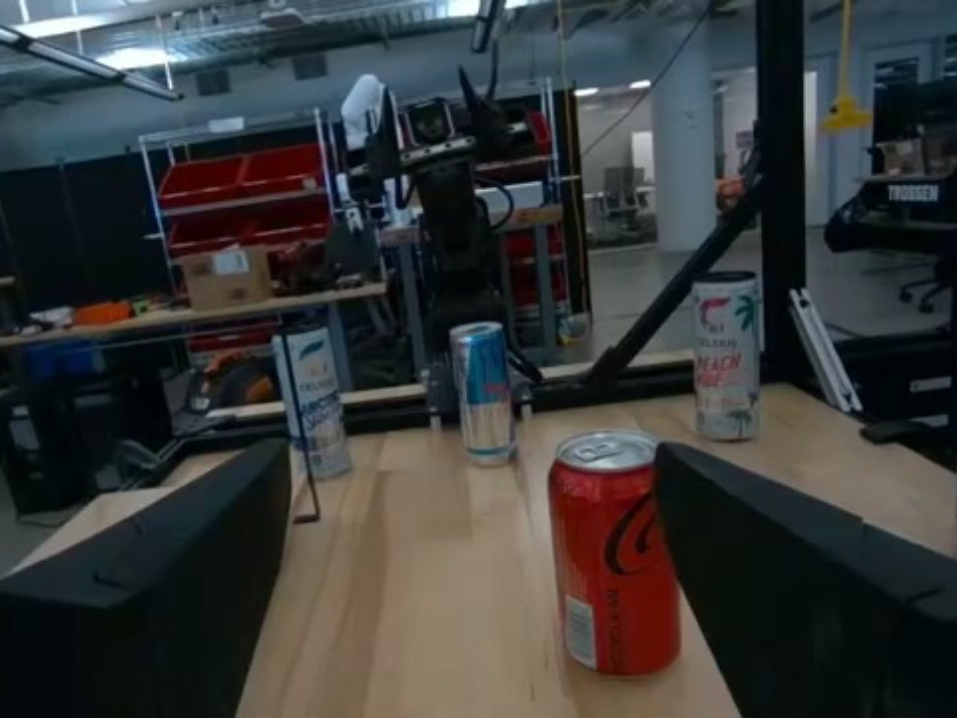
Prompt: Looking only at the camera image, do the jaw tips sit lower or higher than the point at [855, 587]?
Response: Higher.

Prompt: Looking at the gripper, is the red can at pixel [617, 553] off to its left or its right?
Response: Right.

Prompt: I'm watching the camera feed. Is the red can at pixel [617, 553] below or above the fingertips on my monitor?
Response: Below.

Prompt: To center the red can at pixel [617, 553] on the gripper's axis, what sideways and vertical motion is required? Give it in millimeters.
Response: 80 mm right, then 138 mm down.

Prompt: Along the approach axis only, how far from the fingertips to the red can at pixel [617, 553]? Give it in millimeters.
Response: 168 mm.

